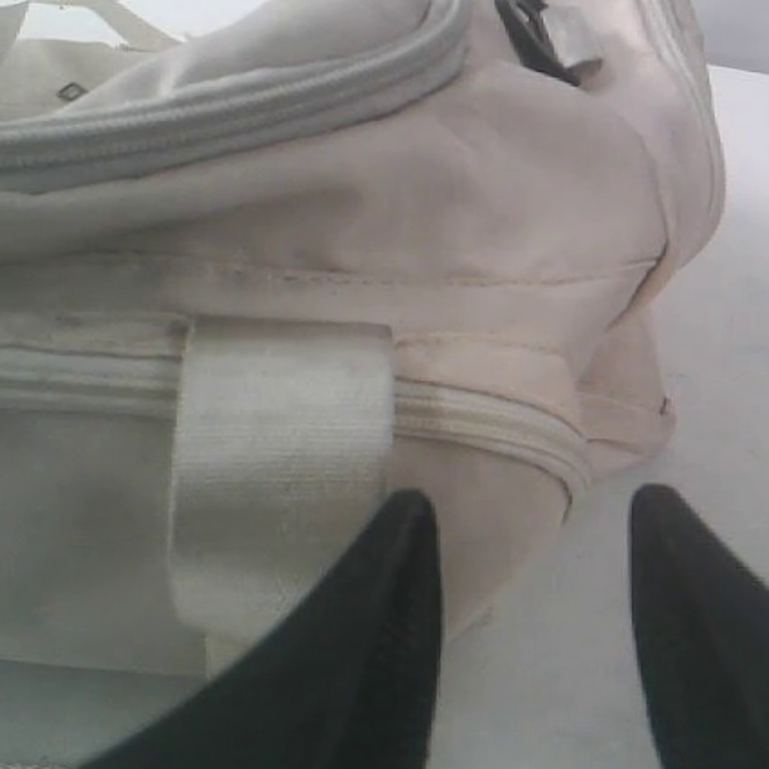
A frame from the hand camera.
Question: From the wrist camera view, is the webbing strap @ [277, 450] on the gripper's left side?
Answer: Yes.

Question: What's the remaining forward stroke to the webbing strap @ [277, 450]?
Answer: 2.1 in.

